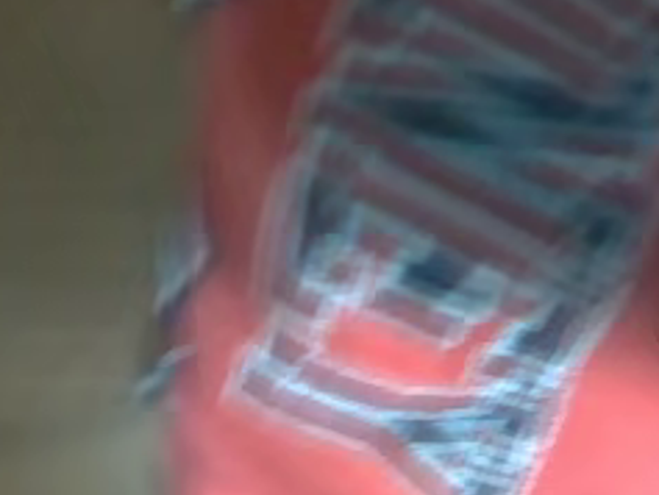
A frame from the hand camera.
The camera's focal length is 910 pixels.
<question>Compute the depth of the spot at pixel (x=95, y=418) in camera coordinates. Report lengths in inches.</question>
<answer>7.6</answer>
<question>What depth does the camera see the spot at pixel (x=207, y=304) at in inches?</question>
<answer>5.9</answer>
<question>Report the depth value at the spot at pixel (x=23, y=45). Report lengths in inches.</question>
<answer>6.9</answer>
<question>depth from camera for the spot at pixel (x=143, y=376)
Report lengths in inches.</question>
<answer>7.5</answer>
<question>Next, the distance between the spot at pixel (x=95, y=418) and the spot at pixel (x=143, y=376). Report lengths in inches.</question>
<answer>0.6</answer>
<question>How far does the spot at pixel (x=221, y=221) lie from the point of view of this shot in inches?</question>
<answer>5.8</answer>
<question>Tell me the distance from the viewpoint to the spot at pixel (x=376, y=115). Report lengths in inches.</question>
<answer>5.4</answer>
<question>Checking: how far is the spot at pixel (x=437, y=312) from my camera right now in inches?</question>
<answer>5.5</answer>
